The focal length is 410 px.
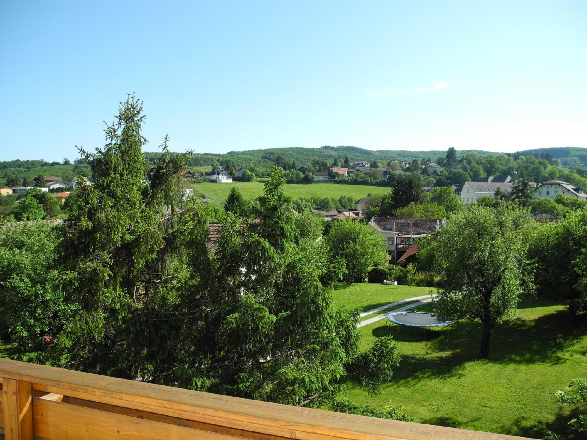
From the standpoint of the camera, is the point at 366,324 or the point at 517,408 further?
the point at 366,324

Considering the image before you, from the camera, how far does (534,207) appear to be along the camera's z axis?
73750 millimetres

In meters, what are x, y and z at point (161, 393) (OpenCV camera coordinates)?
(-0.67, 0.87, 2.08)

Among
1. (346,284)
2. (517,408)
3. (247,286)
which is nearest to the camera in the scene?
(247,286)

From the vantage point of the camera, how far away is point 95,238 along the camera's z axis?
9031 millimetres

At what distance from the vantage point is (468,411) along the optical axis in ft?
46.4

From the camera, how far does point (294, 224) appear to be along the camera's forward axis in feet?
28.9

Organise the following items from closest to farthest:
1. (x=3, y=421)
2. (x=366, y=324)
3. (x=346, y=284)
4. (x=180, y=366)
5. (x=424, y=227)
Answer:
1. (x=3, y=421)
2. (x=180, y=366)
3. (x=366, y=324)
4. (x=346, y=284)
5. (x=424, y=227)

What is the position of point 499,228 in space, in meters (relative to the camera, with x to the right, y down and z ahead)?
(9.09, 0.40, 18.17)

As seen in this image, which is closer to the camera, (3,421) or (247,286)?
(3,421)

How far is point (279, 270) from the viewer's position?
336 inches

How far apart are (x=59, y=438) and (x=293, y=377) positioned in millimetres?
5049

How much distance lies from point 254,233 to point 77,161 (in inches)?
199

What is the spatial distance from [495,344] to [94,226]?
18892mm

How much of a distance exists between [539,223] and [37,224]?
1145 inches

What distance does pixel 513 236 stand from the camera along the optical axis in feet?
58.9

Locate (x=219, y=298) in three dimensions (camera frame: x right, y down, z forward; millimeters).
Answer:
(-1500, 1602, 8398)

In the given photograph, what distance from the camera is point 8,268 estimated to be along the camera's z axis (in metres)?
15.5

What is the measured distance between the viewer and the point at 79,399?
245 centimetres

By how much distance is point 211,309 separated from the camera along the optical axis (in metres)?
8.51

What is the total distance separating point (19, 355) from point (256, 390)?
10.7 m

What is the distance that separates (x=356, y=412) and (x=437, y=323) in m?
14.9

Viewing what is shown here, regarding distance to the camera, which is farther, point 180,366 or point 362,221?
point 362,221
